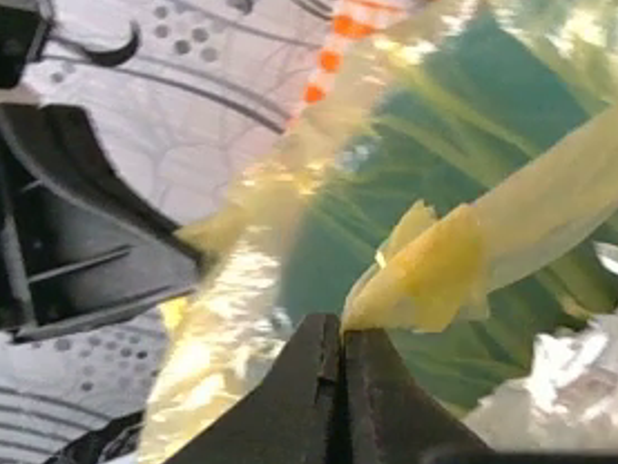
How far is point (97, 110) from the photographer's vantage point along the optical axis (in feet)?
2.686

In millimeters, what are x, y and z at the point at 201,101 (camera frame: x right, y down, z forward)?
(-105, -129, 857)

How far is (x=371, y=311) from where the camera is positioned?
0.136 metres

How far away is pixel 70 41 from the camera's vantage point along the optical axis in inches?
31.03

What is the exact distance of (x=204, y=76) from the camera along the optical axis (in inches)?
33.49

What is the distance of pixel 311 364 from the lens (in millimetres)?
114

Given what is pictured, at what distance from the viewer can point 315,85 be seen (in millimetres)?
868

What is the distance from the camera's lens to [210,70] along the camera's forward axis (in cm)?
85.2

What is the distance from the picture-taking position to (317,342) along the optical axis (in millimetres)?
123

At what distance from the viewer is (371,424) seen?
9.2 centimetres
